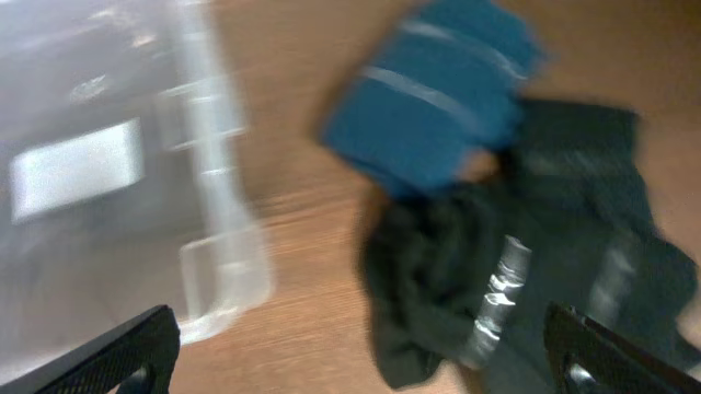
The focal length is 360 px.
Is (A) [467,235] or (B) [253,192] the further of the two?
(B) [253,192]

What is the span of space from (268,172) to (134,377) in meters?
0.283

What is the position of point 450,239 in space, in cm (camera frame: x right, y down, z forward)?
(7.7, 3.3, 26.6)

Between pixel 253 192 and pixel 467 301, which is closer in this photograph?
pixel 467 301

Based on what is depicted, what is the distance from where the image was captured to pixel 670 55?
356 mm

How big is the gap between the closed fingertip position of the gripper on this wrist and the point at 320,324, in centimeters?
22.7

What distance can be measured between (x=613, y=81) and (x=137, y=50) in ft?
1.695

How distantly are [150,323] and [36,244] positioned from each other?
369mm

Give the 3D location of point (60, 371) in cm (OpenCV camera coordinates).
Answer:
(-5.1, 3.1, 6.2)

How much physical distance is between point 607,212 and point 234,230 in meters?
0.316

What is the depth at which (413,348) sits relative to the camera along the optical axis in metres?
0.276

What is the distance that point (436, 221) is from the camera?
277 mm

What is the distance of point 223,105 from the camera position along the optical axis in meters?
0.379

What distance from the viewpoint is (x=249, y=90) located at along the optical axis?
1.254ft

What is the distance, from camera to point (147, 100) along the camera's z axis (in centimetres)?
38.1

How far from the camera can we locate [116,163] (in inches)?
14.27

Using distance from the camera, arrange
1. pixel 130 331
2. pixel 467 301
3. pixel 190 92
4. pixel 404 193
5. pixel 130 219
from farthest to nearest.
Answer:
1. pixel 190 92
2. pixel 130 219
3. pixel 404 193
4. pixel 467 301
5. pixel 130 331

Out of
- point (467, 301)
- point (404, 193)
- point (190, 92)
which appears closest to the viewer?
point (467, 301)

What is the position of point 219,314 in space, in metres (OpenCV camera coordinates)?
(-0.114, 0.106, 0.315)

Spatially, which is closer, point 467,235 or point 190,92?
point 467,235

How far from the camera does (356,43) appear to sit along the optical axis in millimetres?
389

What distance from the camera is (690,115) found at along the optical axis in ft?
1.104

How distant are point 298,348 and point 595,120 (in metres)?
0.330

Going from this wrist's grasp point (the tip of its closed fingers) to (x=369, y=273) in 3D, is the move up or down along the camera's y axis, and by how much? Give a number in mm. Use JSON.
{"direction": "down", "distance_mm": 32}

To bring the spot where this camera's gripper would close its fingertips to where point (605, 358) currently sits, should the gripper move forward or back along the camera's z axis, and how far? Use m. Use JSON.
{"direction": "back", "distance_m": 0.026}

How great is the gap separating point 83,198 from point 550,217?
0.430m

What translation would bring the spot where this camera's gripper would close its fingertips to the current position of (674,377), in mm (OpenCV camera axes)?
(55, -5, -36)
